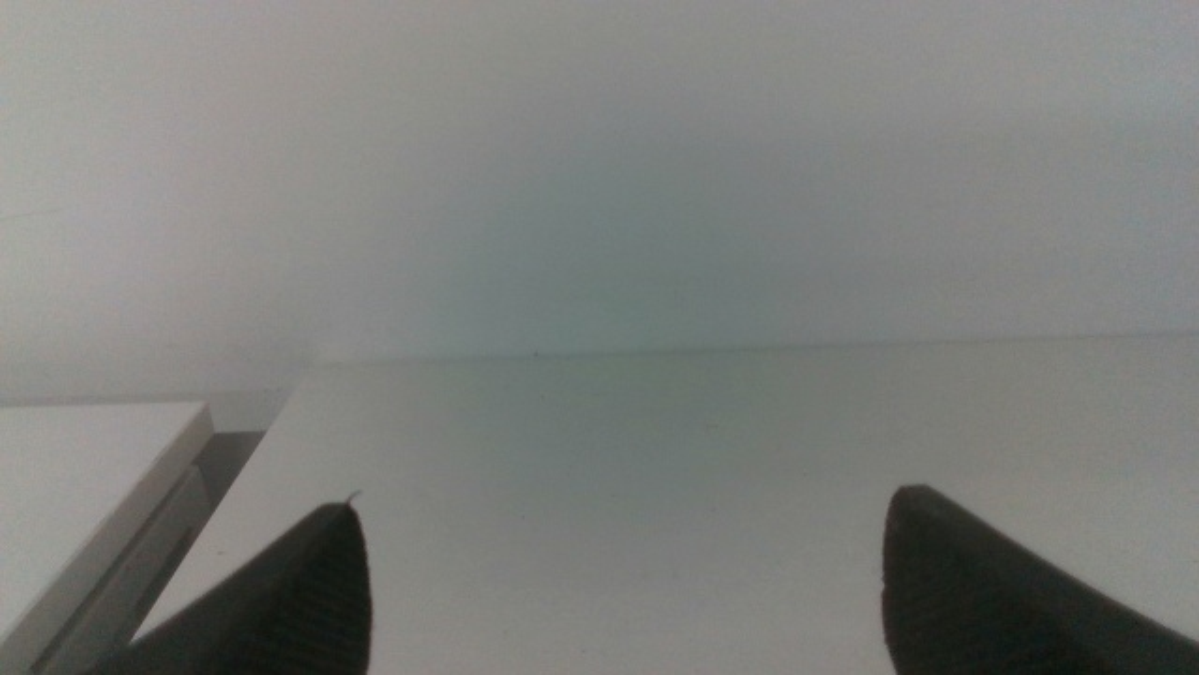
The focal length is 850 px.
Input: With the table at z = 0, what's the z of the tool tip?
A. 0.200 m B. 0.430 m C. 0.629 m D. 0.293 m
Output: A
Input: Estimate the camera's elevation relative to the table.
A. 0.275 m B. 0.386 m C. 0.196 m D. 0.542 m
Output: A
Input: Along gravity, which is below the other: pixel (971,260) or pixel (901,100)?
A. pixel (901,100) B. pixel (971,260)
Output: B
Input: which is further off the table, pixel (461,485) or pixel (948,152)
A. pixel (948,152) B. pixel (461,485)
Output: A
